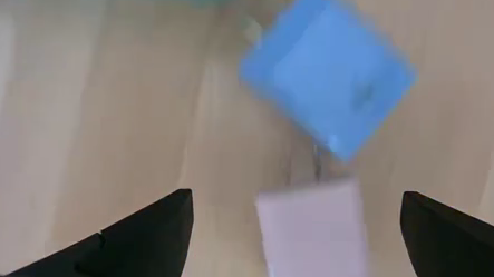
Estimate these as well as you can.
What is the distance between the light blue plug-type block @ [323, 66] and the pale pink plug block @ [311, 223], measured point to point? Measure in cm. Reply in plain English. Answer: The distance separating the light blue plug-type block @ [323, 66] and the pale pink plug block @ [311, 223] is roughly 6.2 cm.
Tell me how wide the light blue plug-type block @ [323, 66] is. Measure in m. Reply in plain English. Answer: The light blue plug-type block @ [323, 66] measures 0.056 m across.
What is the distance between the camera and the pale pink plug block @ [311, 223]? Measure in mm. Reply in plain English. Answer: The pale pink plug block @ [311, 223] is at a depth of 146 mm.
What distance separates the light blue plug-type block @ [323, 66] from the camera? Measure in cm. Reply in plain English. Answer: The depth of the light blue plug-type block @ [323, 66] is 13.7 cm.
